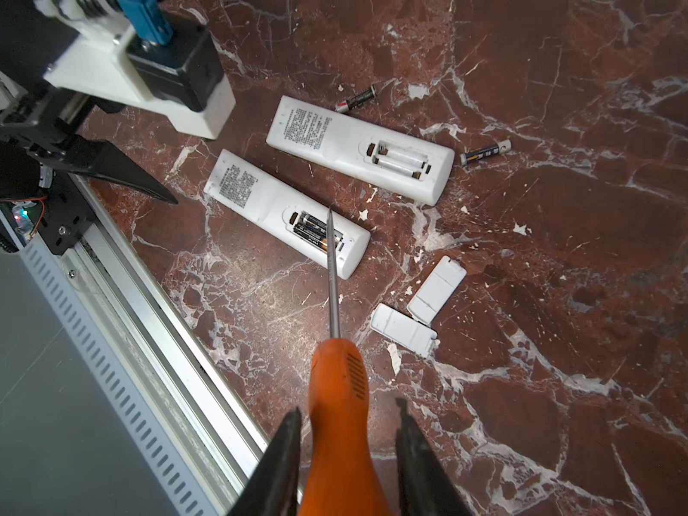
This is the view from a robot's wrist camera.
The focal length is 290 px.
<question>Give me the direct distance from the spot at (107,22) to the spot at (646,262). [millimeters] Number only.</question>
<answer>394</answer>
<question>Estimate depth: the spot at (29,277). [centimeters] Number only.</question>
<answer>37.6</answer>
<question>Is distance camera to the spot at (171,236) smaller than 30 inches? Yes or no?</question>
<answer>Yes</answer>
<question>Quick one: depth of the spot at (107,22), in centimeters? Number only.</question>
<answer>14.4</answer>
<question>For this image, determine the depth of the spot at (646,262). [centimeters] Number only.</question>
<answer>23.8</answer>
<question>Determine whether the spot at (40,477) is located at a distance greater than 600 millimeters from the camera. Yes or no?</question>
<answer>No</answer>
